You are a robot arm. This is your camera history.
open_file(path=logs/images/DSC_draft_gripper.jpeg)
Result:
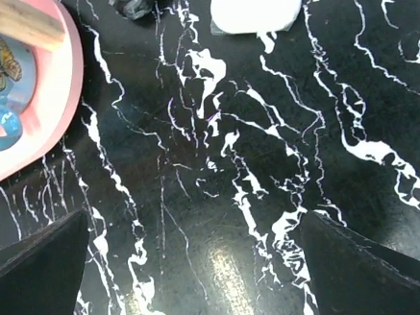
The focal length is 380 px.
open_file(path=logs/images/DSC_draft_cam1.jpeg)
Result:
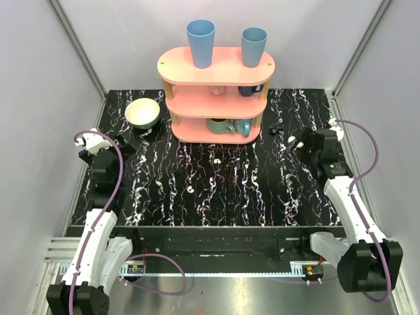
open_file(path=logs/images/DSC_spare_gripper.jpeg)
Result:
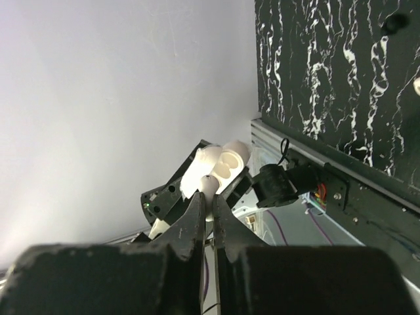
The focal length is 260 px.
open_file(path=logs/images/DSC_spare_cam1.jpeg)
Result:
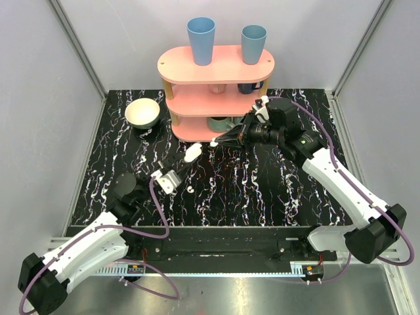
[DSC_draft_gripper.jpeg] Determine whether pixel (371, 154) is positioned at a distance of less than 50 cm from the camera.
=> yes
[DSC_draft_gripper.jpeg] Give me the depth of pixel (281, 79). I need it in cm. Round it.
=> ~29 cm
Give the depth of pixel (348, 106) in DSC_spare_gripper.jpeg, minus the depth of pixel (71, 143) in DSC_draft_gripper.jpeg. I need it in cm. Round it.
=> 9 cm
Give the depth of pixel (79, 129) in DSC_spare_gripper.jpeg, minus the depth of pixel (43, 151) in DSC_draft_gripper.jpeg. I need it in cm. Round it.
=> 32 cm
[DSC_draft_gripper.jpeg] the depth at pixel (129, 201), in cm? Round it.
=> ~34 cm
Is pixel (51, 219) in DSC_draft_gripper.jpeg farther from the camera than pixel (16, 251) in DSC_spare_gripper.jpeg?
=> yes
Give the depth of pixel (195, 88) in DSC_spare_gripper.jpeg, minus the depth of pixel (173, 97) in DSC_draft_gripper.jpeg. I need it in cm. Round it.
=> 41 cm
